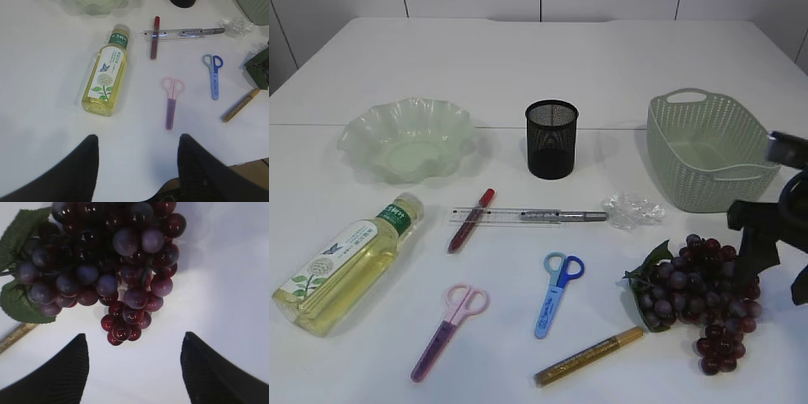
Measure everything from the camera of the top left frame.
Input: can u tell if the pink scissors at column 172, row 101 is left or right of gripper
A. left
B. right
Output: B. right
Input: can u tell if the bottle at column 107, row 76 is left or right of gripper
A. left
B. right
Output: A. left
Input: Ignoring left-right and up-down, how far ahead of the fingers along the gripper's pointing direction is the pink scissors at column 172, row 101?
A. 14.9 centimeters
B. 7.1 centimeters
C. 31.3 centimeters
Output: C. 31.3 centimeters
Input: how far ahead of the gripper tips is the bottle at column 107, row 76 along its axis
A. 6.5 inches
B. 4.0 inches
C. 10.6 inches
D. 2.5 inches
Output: C. 10.6 inches
